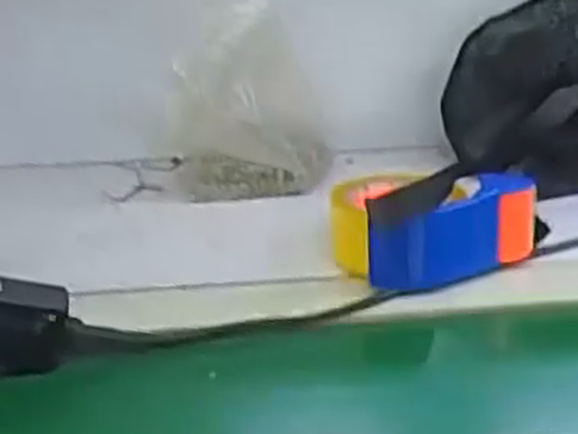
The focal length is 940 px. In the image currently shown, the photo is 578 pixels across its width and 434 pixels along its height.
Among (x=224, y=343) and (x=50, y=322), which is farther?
(x=224, y=343)

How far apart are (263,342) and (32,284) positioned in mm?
184

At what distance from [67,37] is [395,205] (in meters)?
0.343

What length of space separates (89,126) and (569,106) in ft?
1.568

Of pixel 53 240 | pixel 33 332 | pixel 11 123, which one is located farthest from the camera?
pixel 11 123

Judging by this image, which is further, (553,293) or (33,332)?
(553,293)

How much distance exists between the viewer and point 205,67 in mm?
768

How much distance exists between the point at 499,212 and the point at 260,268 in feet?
0.616

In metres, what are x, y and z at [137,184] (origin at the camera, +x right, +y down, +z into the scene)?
(-0.139, -0.030, 0.861)

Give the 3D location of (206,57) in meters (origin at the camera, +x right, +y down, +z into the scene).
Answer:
(-0.067, -0.130, 0.767)

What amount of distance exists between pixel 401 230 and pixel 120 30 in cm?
35.6

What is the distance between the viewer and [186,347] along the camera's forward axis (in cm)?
67.3

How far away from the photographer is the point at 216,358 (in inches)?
27.43

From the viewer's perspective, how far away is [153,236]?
2.380 ft

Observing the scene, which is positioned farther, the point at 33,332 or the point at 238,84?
the point at 238,84

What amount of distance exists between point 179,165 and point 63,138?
124 mm

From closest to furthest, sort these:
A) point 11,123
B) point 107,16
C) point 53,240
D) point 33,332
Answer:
1. point 33,332
2. point 53,240
3. point 11,123
4. point 107,16

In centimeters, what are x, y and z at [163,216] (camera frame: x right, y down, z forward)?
(-10.1, 0.0, 75.5)

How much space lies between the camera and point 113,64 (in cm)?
87.7

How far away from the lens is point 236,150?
0.812 m

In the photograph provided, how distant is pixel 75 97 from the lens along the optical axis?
84.3cm

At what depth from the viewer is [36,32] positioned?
79.2 cm

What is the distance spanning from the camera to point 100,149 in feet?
2.866
